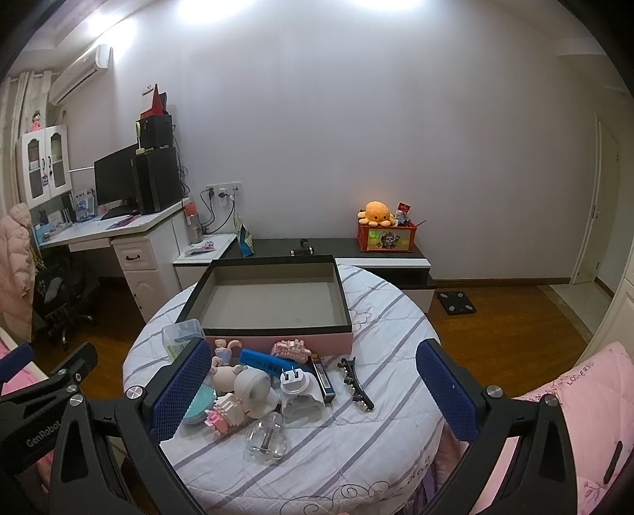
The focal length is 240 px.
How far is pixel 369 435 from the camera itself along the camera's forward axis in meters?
0.242

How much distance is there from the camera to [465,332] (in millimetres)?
1304

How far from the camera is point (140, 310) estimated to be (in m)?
1.272

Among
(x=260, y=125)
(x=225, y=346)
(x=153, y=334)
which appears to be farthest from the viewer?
(x=260, y=125)

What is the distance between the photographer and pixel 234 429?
25.1 centimetres

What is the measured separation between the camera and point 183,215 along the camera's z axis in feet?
4.502

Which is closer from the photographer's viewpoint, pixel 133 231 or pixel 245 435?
pixel 245 435

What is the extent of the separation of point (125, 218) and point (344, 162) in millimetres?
1409

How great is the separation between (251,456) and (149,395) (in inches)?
9.25

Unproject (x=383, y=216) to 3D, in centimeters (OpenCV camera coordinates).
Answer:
(39.2, -30.4, 130.0)

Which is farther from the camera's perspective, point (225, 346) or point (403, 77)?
point (403, 77)

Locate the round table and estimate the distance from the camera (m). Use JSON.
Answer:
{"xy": [357, 468], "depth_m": 0.206}

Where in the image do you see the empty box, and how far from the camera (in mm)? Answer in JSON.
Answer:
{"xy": [277, 295], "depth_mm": 502}

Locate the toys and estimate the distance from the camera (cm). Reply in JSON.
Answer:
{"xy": [254, 380], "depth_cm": 25.6}

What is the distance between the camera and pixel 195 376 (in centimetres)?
8.9

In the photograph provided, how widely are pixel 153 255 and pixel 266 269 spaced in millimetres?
912

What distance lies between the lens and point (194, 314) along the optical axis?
0.415 m

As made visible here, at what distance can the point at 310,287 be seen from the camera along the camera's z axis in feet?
1.741

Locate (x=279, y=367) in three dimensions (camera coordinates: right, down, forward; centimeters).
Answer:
(-4.5, 13.0, 31.4)

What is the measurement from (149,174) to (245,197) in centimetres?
63.5
